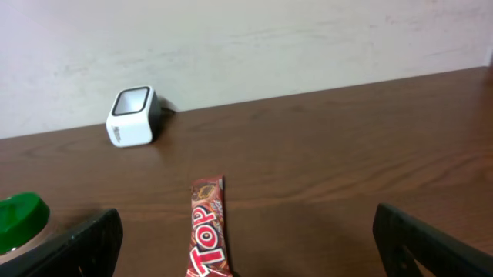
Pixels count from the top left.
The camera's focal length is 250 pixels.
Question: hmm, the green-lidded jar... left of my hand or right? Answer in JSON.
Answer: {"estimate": "left"}

